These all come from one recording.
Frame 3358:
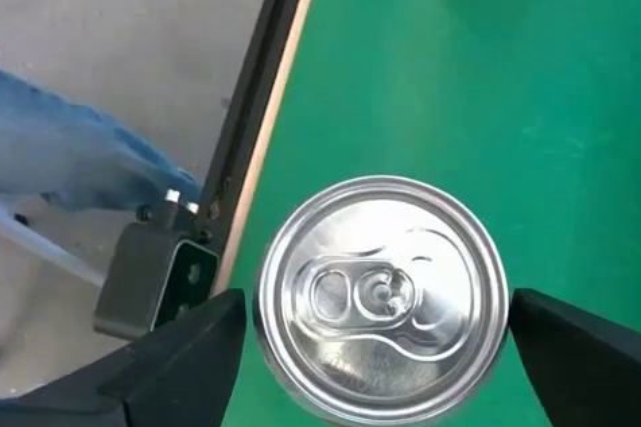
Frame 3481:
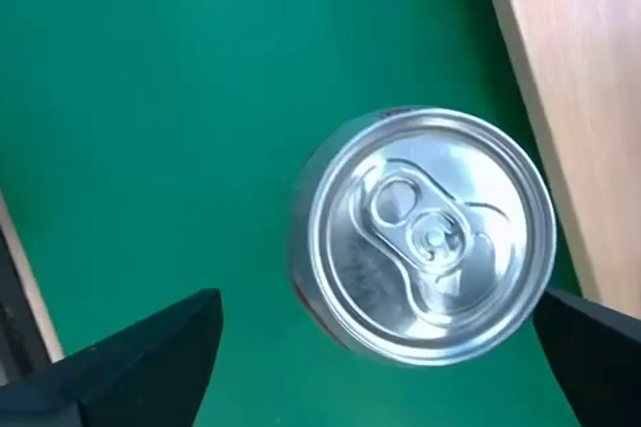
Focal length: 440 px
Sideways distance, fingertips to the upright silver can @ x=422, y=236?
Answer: 0.9 centimeters right
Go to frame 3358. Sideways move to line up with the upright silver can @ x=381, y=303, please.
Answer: 0.3 centimeters left
